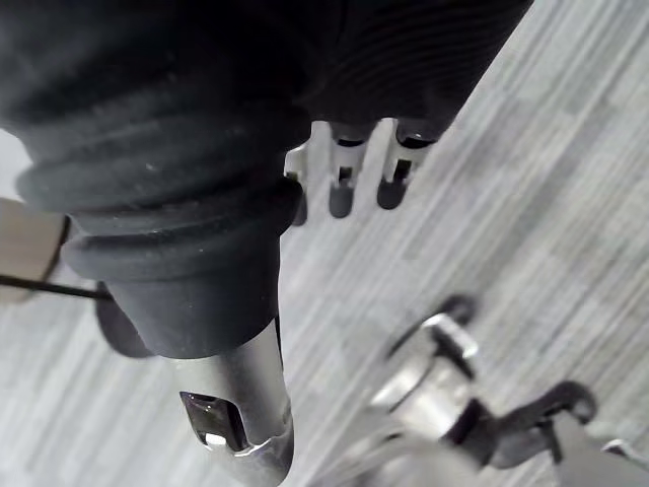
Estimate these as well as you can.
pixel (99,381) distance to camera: 82 cm.
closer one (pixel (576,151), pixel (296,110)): Pixel (296,110).
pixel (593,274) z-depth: 49 cm.
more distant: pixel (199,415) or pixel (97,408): Pixel (97,408).
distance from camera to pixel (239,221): 6 cm.
